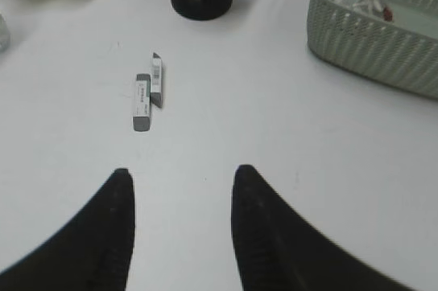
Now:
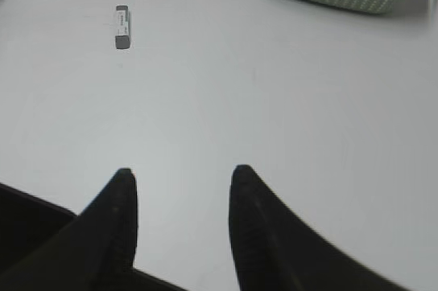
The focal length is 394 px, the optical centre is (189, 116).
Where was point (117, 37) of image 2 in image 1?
[135, 118]
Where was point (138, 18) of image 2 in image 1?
[161, 89]
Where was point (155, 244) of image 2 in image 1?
out of view
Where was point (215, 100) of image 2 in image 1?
hidden
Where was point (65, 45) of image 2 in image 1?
[76, 122]
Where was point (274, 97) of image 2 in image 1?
[318, 213]
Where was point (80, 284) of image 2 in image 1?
on the gripper
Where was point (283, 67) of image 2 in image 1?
[330, 169]
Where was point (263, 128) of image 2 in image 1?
hidden
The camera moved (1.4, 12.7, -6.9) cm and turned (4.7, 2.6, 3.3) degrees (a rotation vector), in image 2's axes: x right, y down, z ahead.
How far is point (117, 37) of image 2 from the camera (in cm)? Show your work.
In image 1: (135, 118)
Lens distortion: small
With the camera's turn undone = (135, 118) rotated by (-4.7, -2.6, -3.3) degrees = (118, 154)
Parallax in y = 154 - 37 = 117 px
Pixels from centre = 154 - 116 = 38 px
Depth = (focal length * move down - pixels from centre * move ahead) / parallax = (394 * 12.7 - 38 * (-6.9)) / 117 = (5003.8 - (-262.2)) / 117 = 5266 / 117 = 45.0 cm
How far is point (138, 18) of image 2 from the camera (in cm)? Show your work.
In image 1: (161, 89)
Lens distortion: small
With the camera's turn undone = (161, 89) rotated by (-4.7, -2.6, -3.3) degrees = (142, 123)
Parallax in y = 123 - 18 = 105 px
Pixels from centre = 123 - 116 = 7 px
Depth = (focal length * move down - pixels from centre * move ahead) / parallax = (394 * 12.7 - 7 * (-6.9)) / 105 = (5003.8 - (-48.3)) / 105 = 5052.1 / 105 = 48.1 cm
